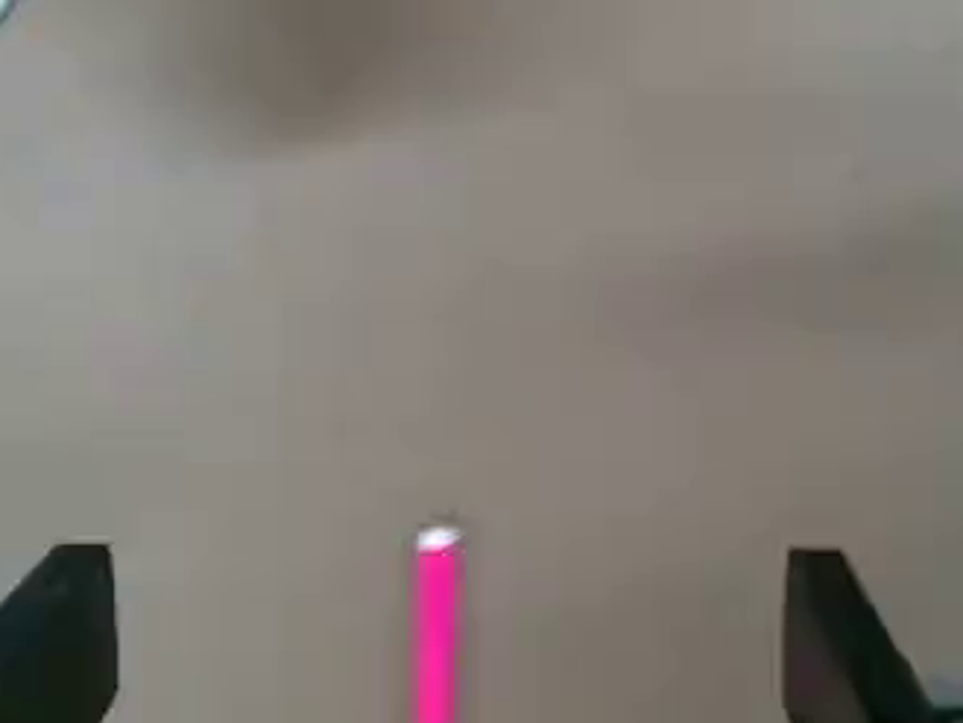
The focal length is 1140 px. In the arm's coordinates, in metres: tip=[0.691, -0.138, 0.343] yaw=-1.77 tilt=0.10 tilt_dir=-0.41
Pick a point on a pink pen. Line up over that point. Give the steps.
Pink pen: pixel (434, 665)
Where the gripper would land: (495, 294)
Gap right in the image: about -0.027 m
Gap up in the image: about -0.164 m
Image right, in the arm's axes = (cos(yaw), sin(yaw)) = (cos(-1.77), sin(-1.77)) = (-0.198, -0.980)
Image up, in the arm's axes = (-sin(yaw), cos(yaw)) = (0.980, -0.198)
Move = gap right * image right + gap up * image up = -0.027 * (-0.198, -0.980) + (-0.164) * (0.980, -0.198) = (-0.155, 0.059) m
Goal = tip + move = (0.691, -0.138) + (-0.155, 0.059) = (0.536, -0.079) m
Distance to move = sqrt((-0.155)^2 + 0.059^2) = 0.166 m
Lined up before the move (within 0.02 m)? 0.166 >= 0.02, so no
